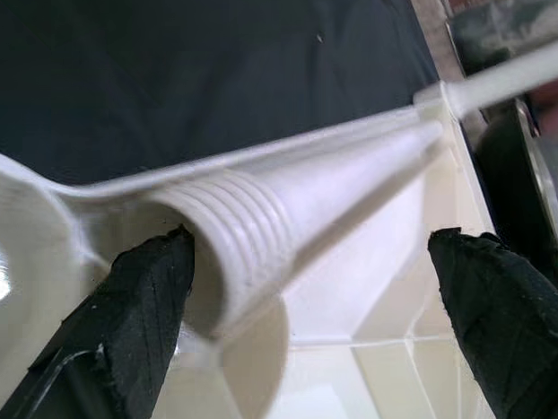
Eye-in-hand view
Along the viewing direction, how far away is the point at (133, 101)?
Approx. 138mm.
What distance is the point at (113, 106) from the camera at?
Approx. 131mm.
Guess how far the point at (180, 271) is from the lens.
Approx. 88mm.
The point at (155, 390) — depth?
Approx. 77mm.
What's the distance from my viewpoint to the point at (114, 365)?
Approx. 61mm.
